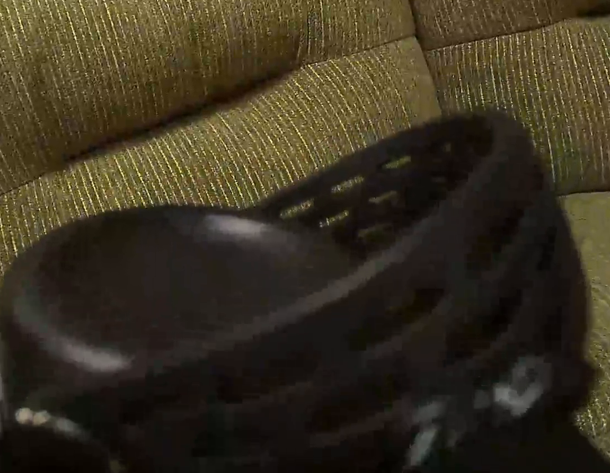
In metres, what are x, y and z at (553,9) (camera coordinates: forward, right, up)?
(0.620, 0.294, 0.254)

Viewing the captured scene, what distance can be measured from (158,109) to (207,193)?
102 millimetres

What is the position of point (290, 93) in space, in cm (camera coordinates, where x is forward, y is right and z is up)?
(57.5, -1.0, 15.2)

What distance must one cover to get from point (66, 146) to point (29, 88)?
0.220 feet

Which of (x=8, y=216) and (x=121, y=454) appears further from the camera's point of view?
(x=8, y=216)

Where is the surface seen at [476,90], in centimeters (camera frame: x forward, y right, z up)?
(65.8, 20.9, 17.1)

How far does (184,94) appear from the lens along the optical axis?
533mm

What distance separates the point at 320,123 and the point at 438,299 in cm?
50.5

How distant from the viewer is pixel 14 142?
0.448m

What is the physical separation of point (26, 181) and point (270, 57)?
0.935 ft

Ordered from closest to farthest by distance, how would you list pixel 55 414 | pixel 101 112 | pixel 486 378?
pixel 55 414, pixel 486 378, pixel 101 112

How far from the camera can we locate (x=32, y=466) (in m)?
0.067

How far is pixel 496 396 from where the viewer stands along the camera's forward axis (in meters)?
0.089

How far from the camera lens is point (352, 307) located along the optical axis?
0.077 m

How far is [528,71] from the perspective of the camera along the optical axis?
0.635 meters

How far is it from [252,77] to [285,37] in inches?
2.16

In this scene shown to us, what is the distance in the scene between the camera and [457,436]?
8.4cm

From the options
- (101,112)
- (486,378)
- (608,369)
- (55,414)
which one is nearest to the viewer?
(55,414)

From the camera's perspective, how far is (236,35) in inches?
20.91

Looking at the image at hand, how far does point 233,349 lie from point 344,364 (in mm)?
16

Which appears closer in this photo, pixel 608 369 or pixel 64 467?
pixel 64 467

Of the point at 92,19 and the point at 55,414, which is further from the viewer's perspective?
the point at 92,19

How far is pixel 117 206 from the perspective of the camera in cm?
50.1
